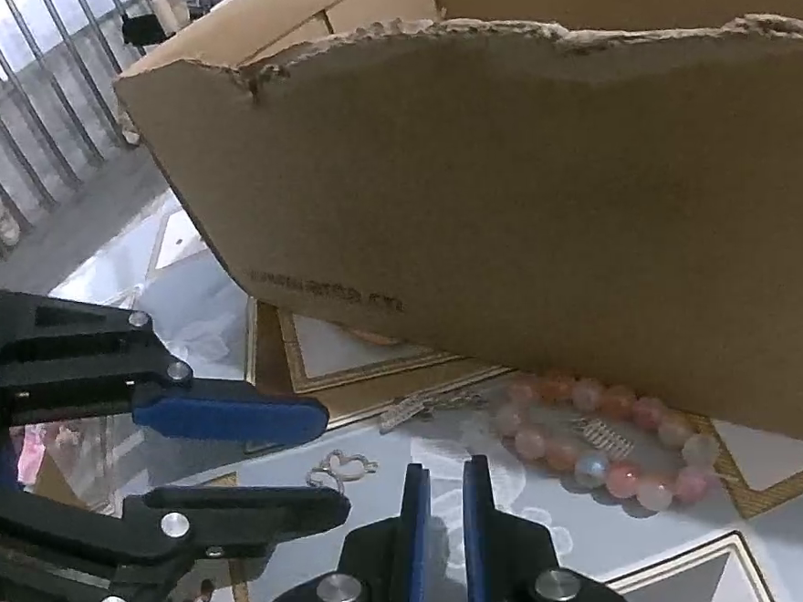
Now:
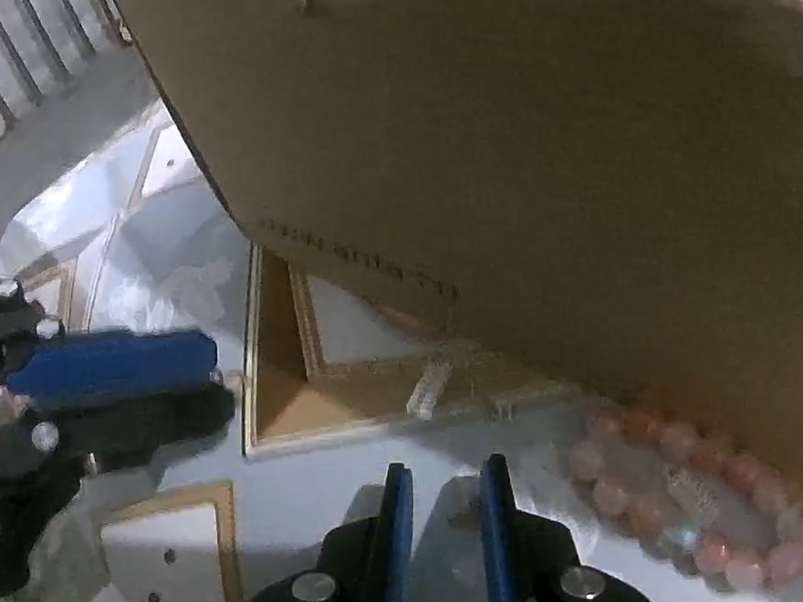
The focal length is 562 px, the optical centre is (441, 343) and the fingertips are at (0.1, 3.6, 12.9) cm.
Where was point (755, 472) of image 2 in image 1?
[657, 412]
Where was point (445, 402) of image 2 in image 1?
[401, 397]
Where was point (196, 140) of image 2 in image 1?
[199, 216]
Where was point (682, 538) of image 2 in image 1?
[591, 468]
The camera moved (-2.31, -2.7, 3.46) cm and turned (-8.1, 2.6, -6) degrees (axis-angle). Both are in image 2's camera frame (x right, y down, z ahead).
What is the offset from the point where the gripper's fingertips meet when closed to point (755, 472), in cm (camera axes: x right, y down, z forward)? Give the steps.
Same point in image 1: (657, 412)
Lens distortion: too large to triangulate
Depth by eye ≈ 11.7 cm
Right of the camera ≈ 7.5 cm
Down from the camera ≈ 3.1 cm
Offset = (right, down, depth) - fingertips = (7.5, 3.1, 11.7) - (0.1, 3.6, 12.9) = (7.4, -0.5, -1.2) cm
Between the fingers? no
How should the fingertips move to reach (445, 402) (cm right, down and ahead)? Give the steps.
Same point in image 1: (401, 397)
Lens distortion: small
Without the rotation = (401, 397) rotated by (8.1, -2.6, 6) degrees = (374, 312)
Disparity in y = 312 - 402 = -90 px
Pixels from centre = 312 - 343 = -31 px
Depth = (focal length * move down - pixels from centre * move ahead) / disparity = (562 * (-2.7) - (-31) * 3.46) / (-90) = (-1517.4 - (-107.26)) / (-90) = -1410.14 / (-90) = 15.7 cm
Right of the camera = (x - centre x) * depth / focal length = (445 - 441) * 15.7 / 562 = 0.1 cm
Down from the camera = (y - centre y) * depth / focal length = (402 - 343) * 15.7 / 562 = 1.6 cm
Offset = (right, down, depth) - fingertips = (0.1, 1.6, 15.7) - (0.1, 3.6, 12.9) = (0.0, -2.0, 2.8) cm
Between the fingers? no
